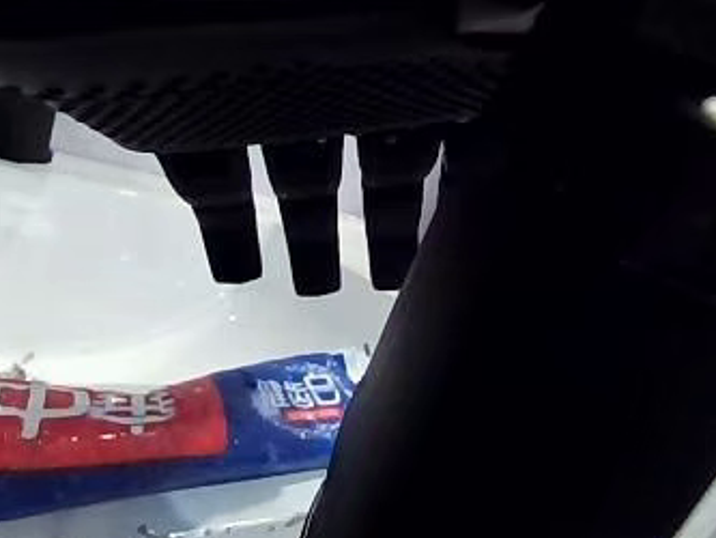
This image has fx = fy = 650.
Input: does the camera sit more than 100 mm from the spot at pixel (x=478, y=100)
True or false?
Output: false
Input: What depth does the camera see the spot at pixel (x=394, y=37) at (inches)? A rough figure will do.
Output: 2 in
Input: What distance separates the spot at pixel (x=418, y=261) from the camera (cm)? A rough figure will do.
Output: 6 cm
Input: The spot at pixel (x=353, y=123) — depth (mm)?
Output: 79 mm
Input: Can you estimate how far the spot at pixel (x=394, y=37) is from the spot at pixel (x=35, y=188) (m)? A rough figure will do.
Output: 0.49 m
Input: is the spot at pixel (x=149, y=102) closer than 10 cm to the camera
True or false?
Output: true
